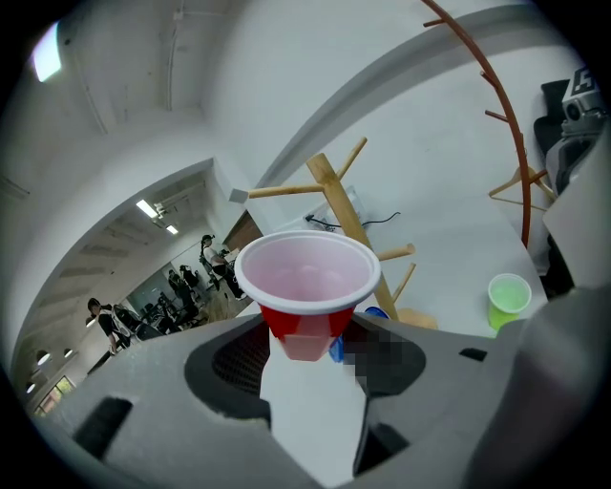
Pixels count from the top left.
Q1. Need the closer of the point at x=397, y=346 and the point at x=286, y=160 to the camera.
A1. point at x=397, y=346

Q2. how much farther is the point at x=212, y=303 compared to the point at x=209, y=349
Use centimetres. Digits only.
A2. 370.6

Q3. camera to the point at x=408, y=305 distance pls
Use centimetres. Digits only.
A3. 27.6

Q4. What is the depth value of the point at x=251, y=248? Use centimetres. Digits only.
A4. 7.9

